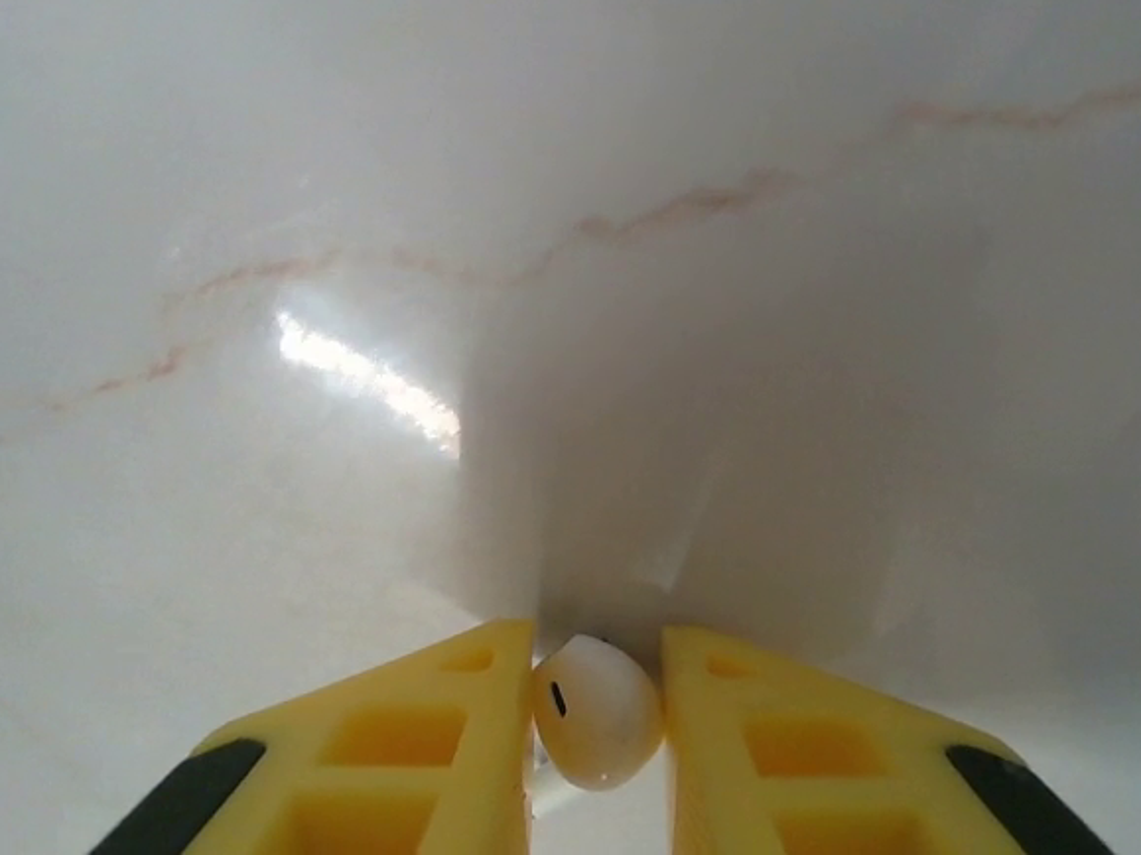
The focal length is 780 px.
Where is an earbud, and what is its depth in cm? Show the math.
Location: (598, 706)
Opposite edges: (552, 656), (638, 769)
Size in the image = √((638 - 552)² + (769 - 656)²) = 142 px
True size ≈ 1.5 cm
Distance = focal length × true size / size in the image = 780 × 1.5 / 142 = 8.2 cm
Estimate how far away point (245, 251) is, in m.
0.078
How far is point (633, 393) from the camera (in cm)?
7.8
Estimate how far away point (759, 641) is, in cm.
9.0
